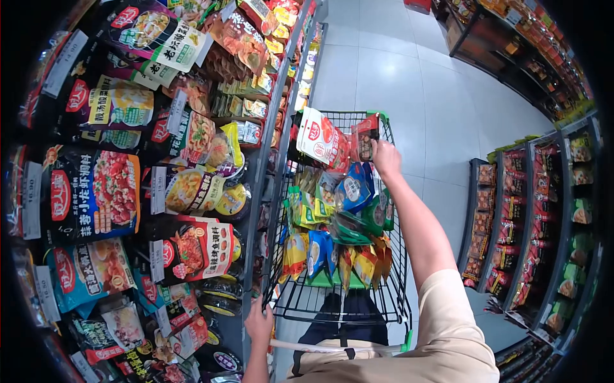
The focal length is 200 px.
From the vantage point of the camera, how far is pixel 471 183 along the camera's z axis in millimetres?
1191

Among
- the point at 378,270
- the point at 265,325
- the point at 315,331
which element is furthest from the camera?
the point at 315,331

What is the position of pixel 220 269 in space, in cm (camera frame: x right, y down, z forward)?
(-28.1, 23.3, 55.5)

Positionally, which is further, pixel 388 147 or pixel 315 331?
pixel 315 331

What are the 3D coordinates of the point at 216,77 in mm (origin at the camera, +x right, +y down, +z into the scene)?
(-380, -494, 641)

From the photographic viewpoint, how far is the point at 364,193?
0.71 meters

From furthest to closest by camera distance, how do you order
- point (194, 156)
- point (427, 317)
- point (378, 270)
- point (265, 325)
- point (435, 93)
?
point (435, 93)
point (378, 270)
point (194, 156)
point (265, 325)
point (427, 317)

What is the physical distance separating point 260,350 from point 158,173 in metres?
0.55

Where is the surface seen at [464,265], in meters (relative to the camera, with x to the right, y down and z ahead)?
(1.244, 0.553, 1.128)

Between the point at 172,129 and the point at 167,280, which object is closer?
the point at 172,129

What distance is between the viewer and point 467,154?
1.31m

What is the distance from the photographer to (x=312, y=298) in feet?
4.07

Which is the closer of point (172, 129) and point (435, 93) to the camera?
point (172, 129)

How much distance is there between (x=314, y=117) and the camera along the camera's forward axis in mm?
670

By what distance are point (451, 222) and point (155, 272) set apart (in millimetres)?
1797

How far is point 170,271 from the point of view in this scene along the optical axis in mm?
402

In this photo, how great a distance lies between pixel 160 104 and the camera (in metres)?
0.41

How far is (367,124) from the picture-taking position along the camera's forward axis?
1.890 ft

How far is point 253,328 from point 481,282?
1.46 metres

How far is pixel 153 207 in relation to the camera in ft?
1.04

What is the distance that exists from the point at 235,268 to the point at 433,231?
75.8cm

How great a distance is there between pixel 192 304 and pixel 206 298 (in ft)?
0.35

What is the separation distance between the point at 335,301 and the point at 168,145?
122.3 centimetres
